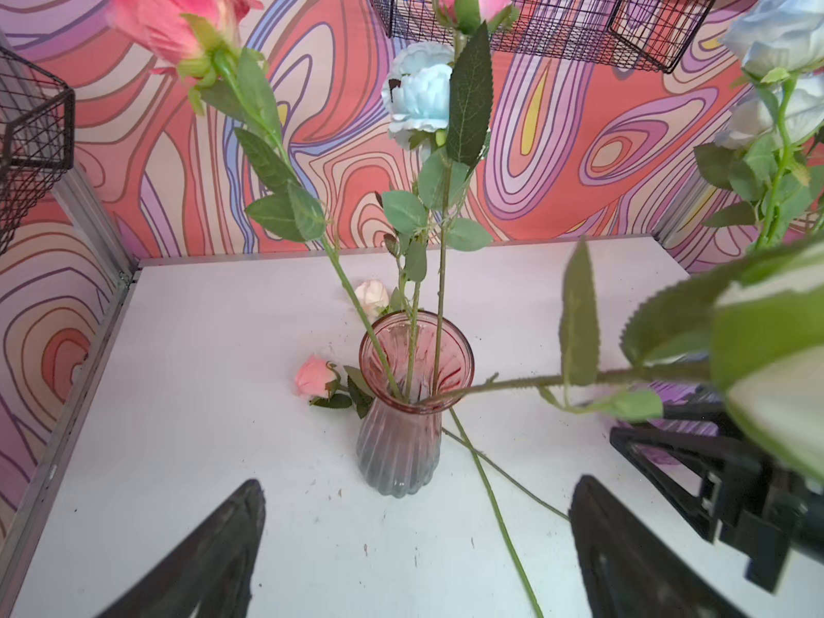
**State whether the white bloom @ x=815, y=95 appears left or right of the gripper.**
Right.

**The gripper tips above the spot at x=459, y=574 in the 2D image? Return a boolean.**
True.

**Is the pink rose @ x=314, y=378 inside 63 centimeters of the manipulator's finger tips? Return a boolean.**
True

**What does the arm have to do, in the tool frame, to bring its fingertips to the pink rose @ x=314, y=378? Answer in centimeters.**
13.1 centimeters to the left, 20.5 centimeters down, 31.3 centimeters forward.

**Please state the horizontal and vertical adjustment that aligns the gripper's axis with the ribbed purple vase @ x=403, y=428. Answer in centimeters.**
0.8 centimeters to the left, 15.4 centimeters down.

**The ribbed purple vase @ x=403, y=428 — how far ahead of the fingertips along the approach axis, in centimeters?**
~17.8 centimeters.

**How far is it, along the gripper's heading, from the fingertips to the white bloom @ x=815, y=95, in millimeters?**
~264 millimeters.

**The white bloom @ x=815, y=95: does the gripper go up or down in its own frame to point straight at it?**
Up.

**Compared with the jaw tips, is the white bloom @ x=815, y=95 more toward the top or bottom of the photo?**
Top.

